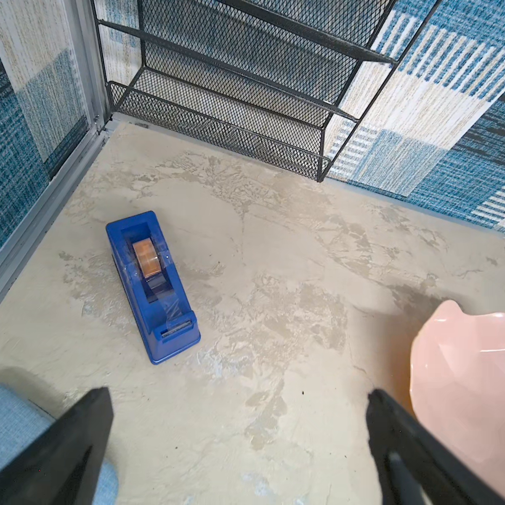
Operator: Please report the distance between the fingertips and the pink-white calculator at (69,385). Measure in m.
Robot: Pink-white calculator not found.
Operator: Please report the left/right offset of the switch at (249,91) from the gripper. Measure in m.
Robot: Switch not found.
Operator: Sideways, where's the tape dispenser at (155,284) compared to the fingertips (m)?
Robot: Left 0.092 metres.
